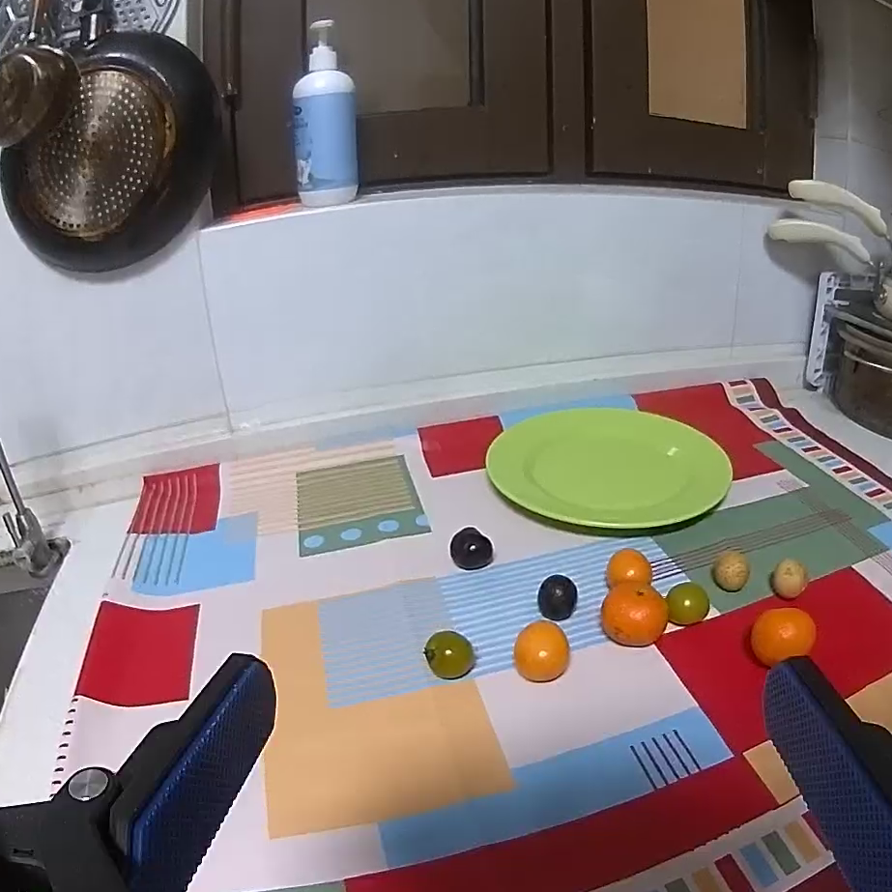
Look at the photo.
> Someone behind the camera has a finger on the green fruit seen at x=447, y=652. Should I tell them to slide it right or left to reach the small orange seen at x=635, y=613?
right
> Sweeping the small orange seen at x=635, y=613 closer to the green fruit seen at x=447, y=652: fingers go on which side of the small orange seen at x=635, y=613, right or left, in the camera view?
right
